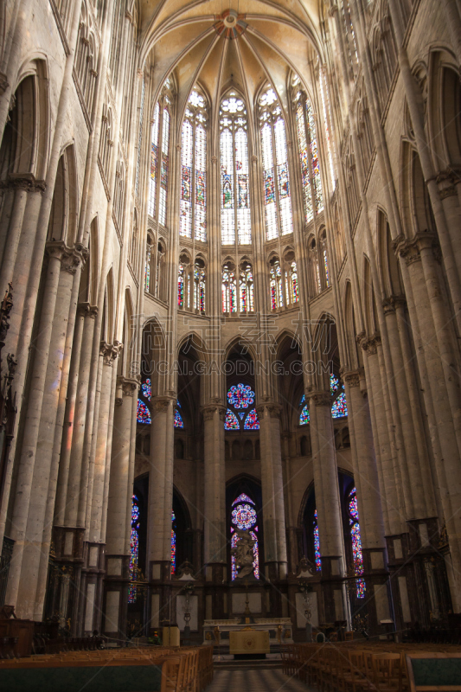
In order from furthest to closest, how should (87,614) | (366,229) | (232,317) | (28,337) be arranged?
(232,317)
(366,229)
(87,614)
(28,337)

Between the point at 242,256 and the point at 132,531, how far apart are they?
52.9 ft

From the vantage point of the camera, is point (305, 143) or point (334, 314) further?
point (305, 143)

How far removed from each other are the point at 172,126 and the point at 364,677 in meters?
32.0

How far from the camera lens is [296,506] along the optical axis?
3247cm

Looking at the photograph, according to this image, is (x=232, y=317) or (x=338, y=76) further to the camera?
(x=232, y=317)

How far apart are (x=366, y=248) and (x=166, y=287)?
1138 cm

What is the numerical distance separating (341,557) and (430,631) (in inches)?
444

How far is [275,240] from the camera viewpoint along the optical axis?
32.0 metres

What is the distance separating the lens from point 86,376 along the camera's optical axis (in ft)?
57.3

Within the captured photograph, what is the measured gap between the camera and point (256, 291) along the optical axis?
1230 inches

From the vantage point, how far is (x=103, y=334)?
21.3 meters

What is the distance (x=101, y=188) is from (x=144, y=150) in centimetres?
1051

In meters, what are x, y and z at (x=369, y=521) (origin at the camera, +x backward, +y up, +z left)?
(-21.97, -6.52, -5.19)

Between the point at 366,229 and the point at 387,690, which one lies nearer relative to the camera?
the point at 387,690

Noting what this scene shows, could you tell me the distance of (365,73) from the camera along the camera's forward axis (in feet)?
64.3

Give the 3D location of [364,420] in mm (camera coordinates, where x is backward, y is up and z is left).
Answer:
(-23625, -2996, -5369)

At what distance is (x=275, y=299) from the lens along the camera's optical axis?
1234 inches

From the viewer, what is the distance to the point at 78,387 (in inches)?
683

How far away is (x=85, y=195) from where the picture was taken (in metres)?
17.0

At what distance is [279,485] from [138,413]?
1005 centimetres

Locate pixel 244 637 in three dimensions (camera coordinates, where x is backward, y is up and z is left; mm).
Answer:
(-17094, -8434, -401)

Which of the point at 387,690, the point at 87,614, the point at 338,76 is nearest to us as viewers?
the point at 387,690
